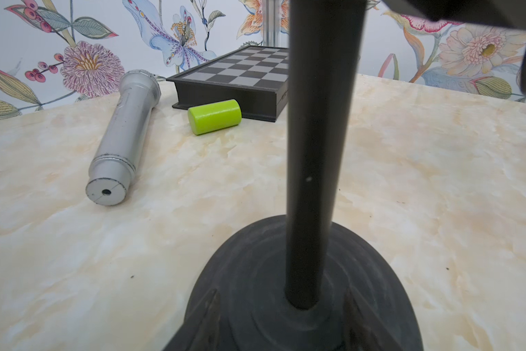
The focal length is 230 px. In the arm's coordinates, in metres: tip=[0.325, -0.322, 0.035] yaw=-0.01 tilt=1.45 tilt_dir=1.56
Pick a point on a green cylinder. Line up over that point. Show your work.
Green cylinder: at (215, 116)
Spot straight below the gripper: (283, 301)
Error right in the image ≈ -0.079 m
Error up in the image ≈ 0.205 m
Image right, in the arm's axes = (cos(yaw), sin(yaw)) = (cos(-0.01), sin(-0.01)) = (1.000, -0.010)
Image up, in the arm's axes = (-sin(yaw), cos(yaw)) = (0.010, 1.000)
Move = error right * image right + error up * image up = -0.079 * (1.000, -0.010) + 0.205 * (0.010, 1.000) = (-0.077, 0.206) m
New position = tip + move = (0.325, -0.322) + (-0.077, 0.206) = (0.248, -0.116) m
Length of the move = sqrt((-0.077)^2 + 0.206^2) = 0.220 m
Lined up before the move (within 0.02 m)? 0.220 >= 0.02, so no
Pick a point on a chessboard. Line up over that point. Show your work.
Chessboard: at (242, 73)
Spot straight below the gripper: (283, 301)
Error right in the image ≈ -0.062 m
Error up in the image ≈ 0.322 m
Image right, in the arm's axes = (cos(yaw), sin(yaw)) = (cos(-0.01), sin(-0.01)) = (1.000, -0.010)
Image up, in the arm's axes = (-sin(yaw), cos(yaw)) = (0.010, 1.000)
Move = error right * image right + error up * image up = -0.062 * (1.000, -0.010) + 0.322 * (0.010, 1.000) = (-0.059, 0.323) m
New position = tip + move = (0.325, -0.322) + (-0.059, 0.323) = (0.266, 0.001) m
Length of the move = sqrt((-0.059)^2 + 0.323^2) = 0.328 m
Lined up before the move (within 0.02 m)? 0.328 >= 0.02, so no
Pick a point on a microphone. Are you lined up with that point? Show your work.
Microphone: at (124, 124)
Spot straight below the gripper: (283, 301)
Error right in the image ≈ -0.155 m
Error up in the image ≈ 0.158 m
Image right, in the arm's axes = (cos(yaw), sin(yaw)) = (cos(-0.01), sin(-0.01)) = (1.000, -0.010)
Image up, in the arm's axes = (-sin(yaw), cos(yaw)) = (0.010, 1.000)
Move = error right * image right + error up * image up = -0.155 * (1.000, -0.010) + 0.158 * (0.010, 1.000) = (-0.153, 0.160) m
New position = tip + move = (0.325, -0.322) + (-0.153, 0.160) = (0.172, -0.162) m
Length of the move = sqrt((-0.153)^2 + 0.160^2) = 0.221 m
Lined up (within 0.02 m)? 0.221 >= 0.02, so no
